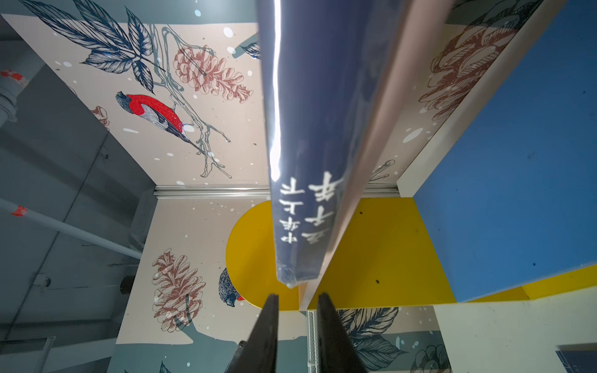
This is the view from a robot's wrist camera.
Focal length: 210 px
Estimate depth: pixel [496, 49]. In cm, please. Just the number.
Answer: 42.8
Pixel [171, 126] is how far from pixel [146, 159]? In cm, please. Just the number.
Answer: 19.4
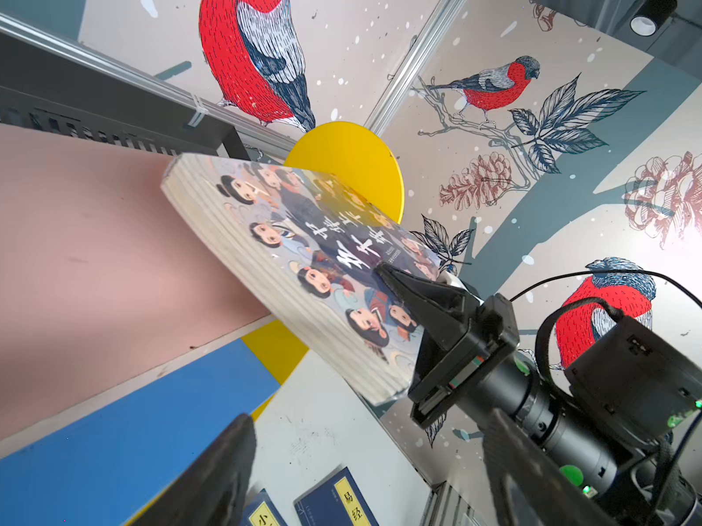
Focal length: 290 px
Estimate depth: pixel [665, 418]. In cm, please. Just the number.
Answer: 16.3
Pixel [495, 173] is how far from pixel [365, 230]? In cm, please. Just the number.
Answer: 51.1
